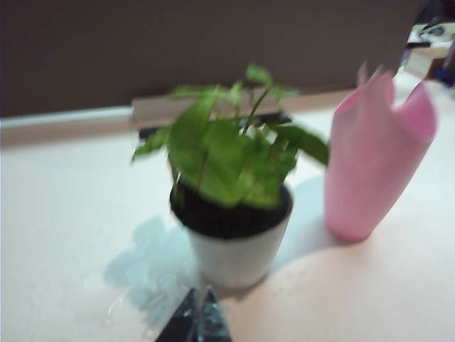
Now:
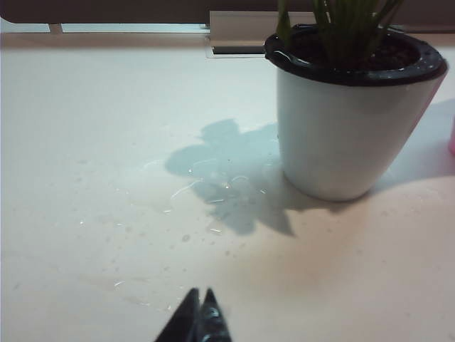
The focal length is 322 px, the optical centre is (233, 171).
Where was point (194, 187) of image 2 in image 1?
[129, 294]
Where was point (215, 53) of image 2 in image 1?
[141, 136]
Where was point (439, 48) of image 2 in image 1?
[326, 112]
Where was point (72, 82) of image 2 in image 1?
[9, 191]
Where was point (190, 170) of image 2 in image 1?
[125, 278]
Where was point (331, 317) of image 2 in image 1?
out of view
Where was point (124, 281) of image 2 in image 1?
out of view
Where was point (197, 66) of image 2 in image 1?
[126, 156]
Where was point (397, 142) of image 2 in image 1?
[271, 252]
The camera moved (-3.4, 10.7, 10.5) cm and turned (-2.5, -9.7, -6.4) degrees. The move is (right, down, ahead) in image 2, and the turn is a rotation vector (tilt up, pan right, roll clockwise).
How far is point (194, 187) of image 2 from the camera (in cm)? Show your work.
Same point in image 1: (129, 294)
Lens distortion: small
Corrected for the turn = (129, 294) rotated by (2.5, 9.7, 6.4) degrees = (176, 265)
Disparity in y = 265 - 187 = 78 px
Pixels from centre = 265 - 171 = 94 px
Depth = (focal length * move down - pixels from centre * move ahead) / disparity = (322 * 10.7 - 94 * 10.5) / 78 = (3445.4 - 987) / 78 = 2458.4 / 78 = 31.5 cm
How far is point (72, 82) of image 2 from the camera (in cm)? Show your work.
Same point in image 1: (9, 191)
Lens distortion: small
Corrected for the turn = (9, 191) rotated by (2.5, 9.7, 6.4) degrees = (82, 156)
Disparity in y = 156 - 82 = 74 px
Pixels from centre = 156 - 171 = -15 px
Depth = (focal length * move down - pixels from centre * move ahead) / disparity = (322 * 10.7 - (-15) * 10.5) / 74 = (3445.4 - (-157.5)) / 74 = 3602.9 / 74 = 48.7 cm
